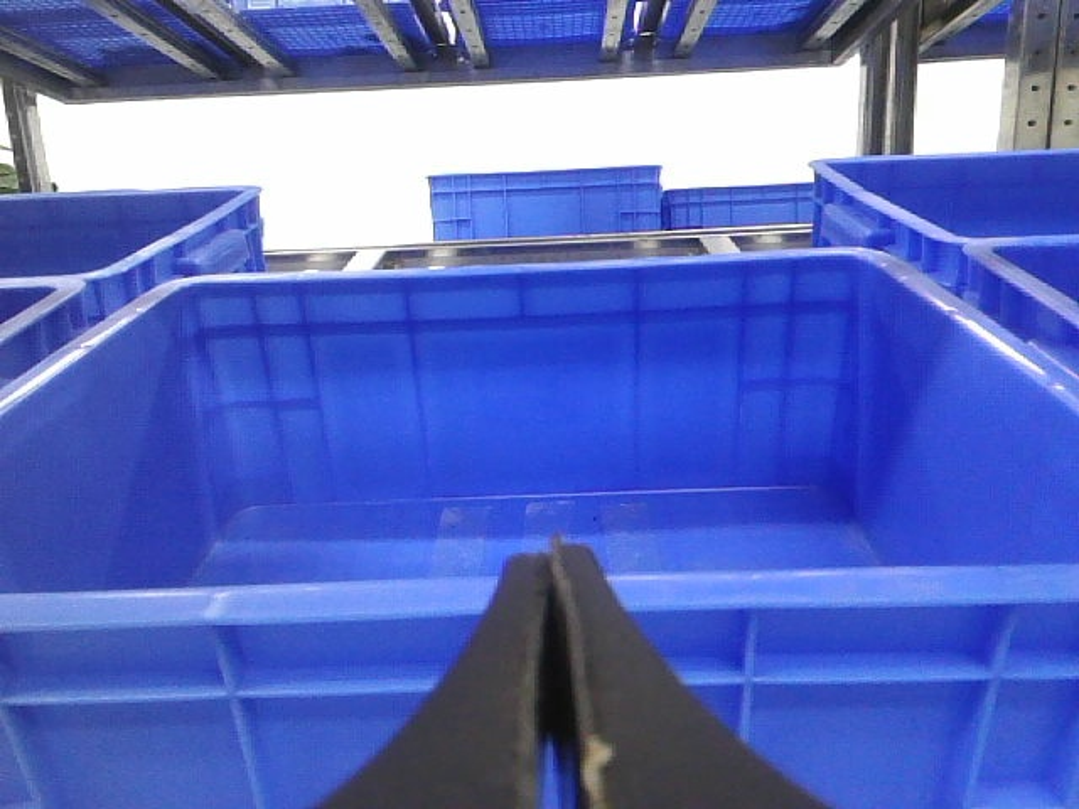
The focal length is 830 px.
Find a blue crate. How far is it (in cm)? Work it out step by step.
Location: (579, 201)
Edges: (432, 208), (659, 198)
Span in the image = √((659 - 432)² + (208 - 198)²) = 227 px
Real span ≈ 42.4 cm
Distance = focal length × real span / span in the image = 830 × 42.4 / 227 = 155.0 cm
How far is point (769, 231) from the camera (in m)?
1.193
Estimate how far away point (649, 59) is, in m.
2.080
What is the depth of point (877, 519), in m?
0.480
